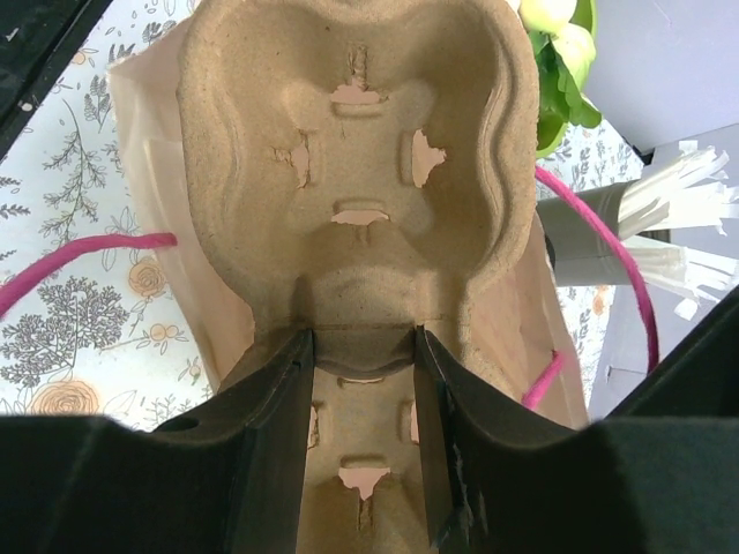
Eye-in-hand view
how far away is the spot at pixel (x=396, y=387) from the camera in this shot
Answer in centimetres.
Around 16 centimetres.

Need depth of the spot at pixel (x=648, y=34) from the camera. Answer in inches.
Around 24 inches.

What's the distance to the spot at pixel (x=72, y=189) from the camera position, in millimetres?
Around 321 millimetres.

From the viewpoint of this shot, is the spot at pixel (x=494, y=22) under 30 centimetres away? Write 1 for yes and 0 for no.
1

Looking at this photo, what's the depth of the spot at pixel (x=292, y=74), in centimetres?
Around 15 centimetres.

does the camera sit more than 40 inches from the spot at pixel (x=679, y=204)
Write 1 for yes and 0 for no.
0

